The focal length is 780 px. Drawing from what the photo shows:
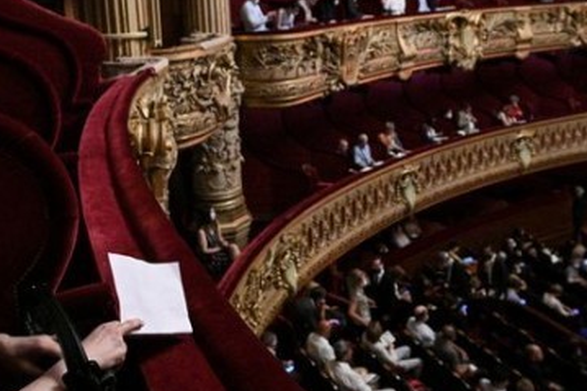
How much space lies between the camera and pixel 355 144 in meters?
8.94

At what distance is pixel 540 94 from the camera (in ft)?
41.8

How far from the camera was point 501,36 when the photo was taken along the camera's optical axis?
10.7m

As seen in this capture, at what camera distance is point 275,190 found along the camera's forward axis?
831 centimetres

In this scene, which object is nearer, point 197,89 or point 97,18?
point 97,18

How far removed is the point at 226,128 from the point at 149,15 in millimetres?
1424

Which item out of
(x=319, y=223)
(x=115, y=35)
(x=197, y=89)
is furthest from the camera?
(x=319, y=223)

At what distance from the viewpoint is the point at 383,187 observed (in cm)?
866

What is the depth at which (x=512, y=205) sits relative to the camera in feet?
38.7

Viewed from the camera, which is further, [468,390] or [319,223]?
[319,223]

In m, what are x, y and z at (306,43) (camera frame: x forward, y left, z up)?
(7.50, -0.13, 1.47)

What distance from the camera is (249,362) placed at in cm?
106

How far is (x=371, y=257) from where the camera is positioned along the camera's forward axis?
934cm

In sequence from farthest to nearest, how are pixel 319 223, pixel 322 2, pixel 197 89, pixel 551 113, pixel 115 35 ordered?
pixel 551 113 → pixel 322 2 → pixel 319 223 → pixel 197 89 → pixel 115 35

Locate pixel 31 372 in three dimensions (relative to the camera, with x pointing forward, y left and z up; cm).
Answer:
(118, 39, -26)

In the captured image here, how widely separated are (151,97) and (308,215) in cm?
346

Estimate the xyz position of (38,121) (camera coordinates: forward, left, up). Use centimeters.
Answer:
(260, 85, 25)

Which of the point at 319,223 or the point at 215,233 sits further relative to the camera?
the point at 319,223

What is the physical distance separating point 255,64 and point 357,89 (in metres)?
3.10

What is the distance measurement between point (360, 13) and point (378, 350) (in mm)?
4773

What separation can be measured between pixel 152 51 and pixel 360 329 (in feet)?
9.33

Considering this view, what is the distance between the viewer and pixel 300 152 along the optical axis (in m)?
8.90

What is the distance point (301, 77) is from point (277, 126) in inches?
63.7
